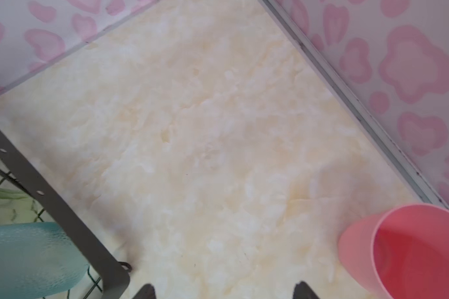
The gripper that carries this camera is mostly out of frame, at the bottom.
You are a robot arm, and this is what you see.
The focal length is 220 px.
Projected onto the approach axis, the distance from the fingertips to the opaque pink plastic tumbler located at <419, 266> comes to 3.6 inches.
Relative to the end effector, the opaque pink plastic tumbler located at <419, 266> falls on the right.
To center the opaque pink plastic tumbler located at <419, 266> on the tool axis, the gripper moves 7.5 inches right and 3.3 inches down.
